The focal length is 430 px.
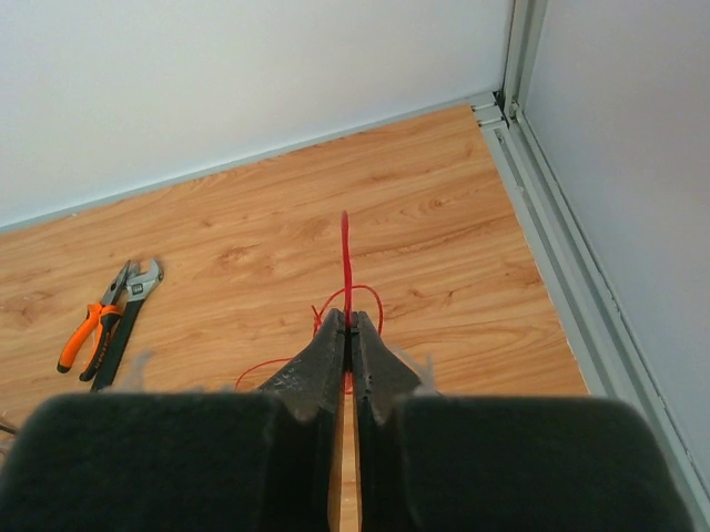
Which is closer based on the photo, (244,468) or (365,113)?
(244,468)

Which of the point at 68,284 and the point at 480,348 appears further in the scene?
the point at 68,284

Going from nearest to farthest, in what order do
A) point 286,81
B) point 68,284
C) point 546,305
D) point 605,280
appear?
point 546,305
point 605,280
point 286,81
point 68,284

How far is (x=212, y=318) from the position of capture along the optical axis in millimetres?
540

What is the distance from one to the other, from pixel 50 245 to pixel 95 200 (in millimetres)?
95

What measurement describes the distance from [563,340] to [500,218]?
15.8 cm

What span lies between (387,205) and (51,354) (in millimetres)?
485

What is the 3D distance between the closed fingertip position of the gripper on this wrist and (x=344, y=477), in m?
0.07

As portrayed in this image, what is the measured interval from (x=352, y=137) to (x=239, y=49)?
0.628ft

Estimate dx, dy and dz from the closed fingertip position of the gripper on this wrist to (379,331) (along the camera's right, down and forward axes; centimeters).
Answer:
(3.8, 5.8, 33.8)

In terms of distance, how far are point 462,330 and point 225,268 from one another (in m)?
0.31

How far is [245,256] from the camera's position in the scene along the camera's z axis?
0.57 meters

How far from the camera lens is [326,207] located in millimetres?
578

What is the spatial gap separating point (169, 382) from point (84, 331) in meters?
0.14

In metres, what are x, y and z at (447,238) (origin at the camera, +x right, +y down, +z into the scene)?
(0.115, -0.029, 0.521)

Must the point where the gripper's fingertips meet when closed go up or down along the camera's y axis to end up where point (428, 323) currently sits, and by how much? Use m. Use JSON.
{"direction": "down", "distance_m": 0.047}

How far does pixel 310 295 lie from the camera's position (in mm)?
526

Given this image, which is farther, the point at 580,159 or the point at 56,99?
the point at 56,99

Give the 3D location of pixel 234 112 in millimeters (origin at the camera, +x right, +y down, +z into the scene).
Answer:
(-160, -206, 586)

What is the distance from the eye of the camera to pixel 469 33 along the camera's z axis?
0.54 m

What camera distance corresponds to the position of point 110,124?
569 mm

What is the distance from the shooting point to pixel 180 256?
0.59 meters

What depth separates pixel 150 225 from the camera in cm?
62.9

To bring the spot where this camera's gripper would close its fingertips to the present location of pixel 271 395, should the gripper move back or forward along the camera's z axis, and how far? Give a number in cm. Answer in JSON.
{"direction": "back", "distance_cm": 11.4}

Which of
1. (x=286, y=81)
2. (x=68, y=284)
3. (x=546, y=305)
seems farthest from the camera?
(x=68, y=284)

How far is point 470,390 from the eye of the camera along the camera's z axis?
44.0 centimetres

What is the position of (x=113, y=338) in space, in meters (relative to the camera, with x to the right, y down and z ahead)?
(-0.304, 0.096, 0.546)
